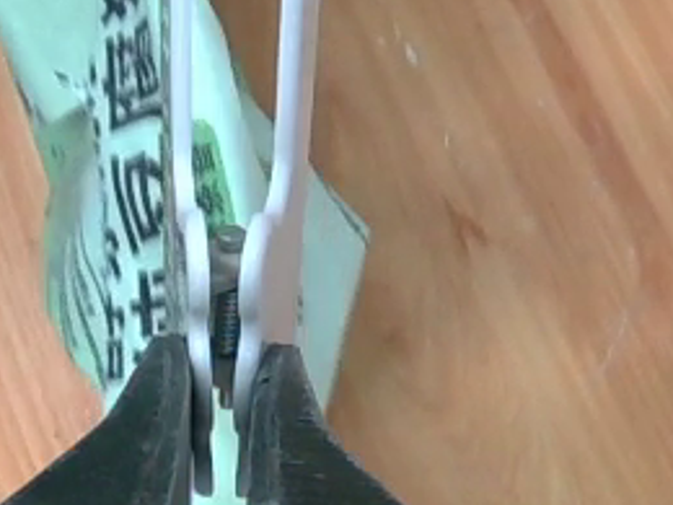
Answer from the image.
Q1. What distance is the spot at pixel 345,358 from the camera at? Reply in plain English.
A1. Its depth is about 37.7 centimeters.

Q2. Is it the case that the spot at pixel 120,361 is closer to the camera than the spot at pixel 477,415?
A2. yes

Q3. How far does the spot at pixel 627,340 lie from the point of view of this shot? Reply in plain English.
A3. Depth: 38.0 centimeters.

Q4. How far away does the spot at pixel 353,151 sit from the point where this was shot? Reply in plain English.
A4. Its depth is about 39.8 centimeters.

